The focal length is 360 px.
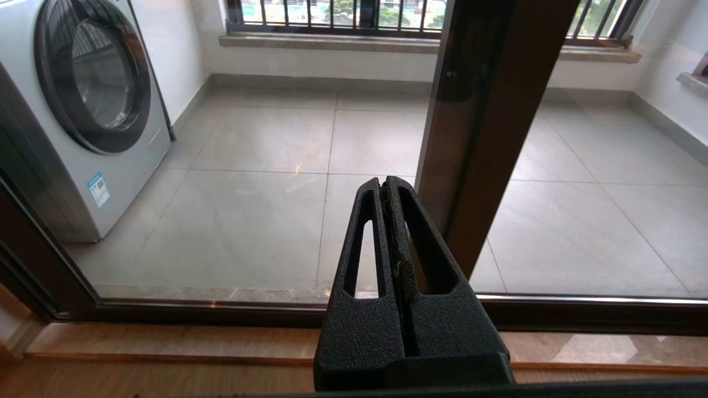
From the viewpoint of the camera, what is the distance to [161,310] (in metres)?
1.078

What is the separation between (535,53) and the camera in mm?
488

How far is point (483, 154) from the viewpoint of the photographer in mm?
599

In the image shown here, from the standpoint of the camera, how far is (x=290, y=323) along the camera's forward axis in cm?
109.5

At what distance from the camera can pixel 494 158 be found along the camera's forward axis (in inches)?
24.06

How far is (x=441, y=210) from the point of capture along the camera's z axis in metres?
0.702

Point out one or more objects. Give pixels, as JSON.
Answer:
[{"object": "bottom rail", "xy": [221, 309]}, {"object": "wooden threshold", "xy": [166, 343]}]
